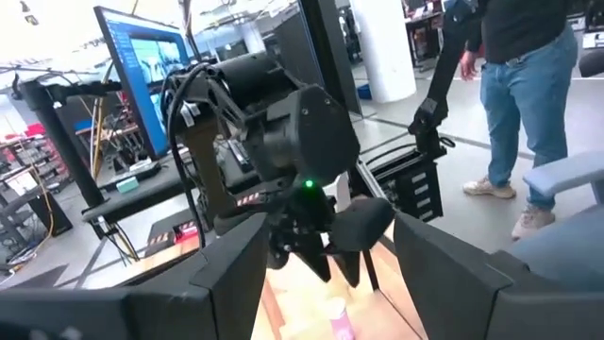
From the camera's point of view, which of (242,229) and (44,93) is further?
(44,93)

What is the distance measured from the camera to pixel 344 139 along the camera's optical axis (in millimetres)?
262

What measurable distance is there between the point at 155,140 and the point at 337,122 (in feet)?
2.519

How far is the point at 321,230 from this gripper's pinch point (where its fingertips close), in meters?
0.217

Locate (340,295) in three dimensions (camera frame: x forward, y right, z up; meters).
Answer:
(0.533, 0.062, -0.214)

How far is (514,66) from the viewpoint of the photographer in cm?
129.0

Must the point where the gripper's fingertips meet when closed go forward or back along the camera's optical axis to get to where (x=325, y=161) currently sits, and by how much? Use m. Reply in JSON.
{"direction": "forward", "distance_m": 0.143}

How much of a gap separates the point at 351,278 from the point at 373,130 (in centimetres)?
357.3

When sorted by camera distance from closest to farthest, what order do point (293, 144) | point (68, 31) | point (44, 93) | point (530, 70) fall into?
point (293, 144), point (44, 93), point (530, 70), point (68, 31)

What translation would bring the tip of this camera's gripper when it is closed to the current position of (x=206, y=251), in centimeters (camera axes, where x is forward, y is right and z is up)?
(-3.6, -3.4, 0.0)

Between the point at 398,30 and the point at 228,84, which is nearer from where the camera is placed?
the point at 228,84

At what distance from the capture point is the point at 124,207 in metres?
0.942

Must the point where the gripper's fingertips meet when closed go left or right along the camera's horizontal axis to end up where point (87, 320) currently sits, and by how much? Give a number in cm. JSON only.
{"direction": "left", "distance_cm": 3.6}

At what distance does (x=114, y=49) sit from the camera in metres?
0.780

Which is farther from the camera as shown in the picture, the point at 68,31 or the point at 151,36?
the point at 68,31

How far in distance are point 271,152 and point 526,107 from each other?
148.2 centimetres

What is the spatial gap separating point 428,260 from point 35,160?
521.4 centimetres

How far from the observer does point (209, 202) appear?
610mm

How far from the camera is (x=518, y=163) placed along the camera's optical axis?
7.149 feet

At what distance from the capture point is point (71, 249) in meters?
3.239

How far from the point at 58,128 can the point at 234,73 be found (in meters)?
0.867

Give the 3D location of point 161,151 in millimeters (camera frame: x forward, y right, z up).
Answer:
(893, -419, 62)

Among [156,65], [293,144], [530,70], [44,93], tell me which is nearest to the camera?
[293,144]

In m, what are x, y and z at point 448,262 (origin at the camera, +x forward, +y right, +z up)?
(0.072, 0.034, -0.021)

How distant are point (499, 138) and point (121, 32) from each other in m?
1.775

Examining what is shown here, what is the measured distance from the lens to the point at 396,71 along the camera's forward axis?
4073 mm

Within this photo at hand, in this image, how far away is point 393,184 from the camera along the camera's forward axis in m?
0.859
